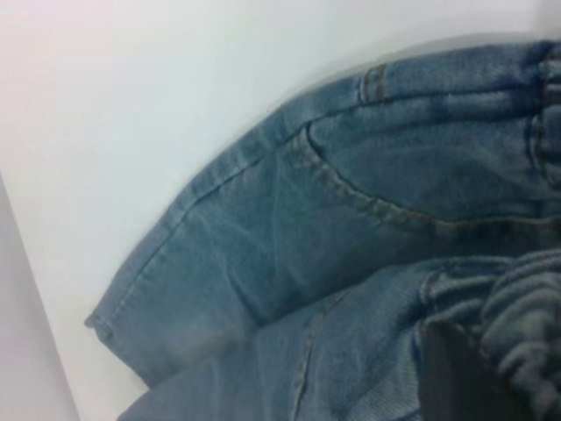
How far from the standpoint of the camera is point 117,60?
0.279 metres

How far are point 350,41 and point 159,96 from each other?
117mm

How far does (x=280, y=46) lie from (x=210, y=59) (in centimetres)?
4.0

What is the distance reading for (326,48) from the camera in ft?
0.679

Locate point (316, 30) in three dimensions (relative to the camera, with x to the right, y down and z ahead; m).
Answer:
(0.015, -0.071, 0.206)

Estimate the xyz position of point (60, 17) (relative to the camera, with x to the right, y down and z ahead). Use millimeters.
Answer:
(-114, -105, 286)

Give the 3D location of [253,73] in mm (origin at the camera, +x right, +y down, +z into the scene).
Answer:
(-10, -62, 233)

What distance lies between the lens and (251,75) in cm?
23.5

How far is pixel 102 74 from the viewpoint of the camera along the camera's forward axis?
0.292 meters

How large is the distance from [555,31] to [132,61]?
0.635 ft

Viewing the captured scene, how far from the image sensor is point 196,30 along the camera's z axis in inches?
9.39

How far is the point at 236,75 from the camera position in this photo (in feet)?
0.788

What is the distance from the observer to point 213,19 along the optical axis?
0.757 ft

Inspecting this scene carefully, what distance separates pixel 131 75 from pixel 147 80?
0.012m

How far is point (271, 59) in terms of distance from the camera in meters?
0.224

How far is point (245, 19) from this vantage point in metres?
0.221
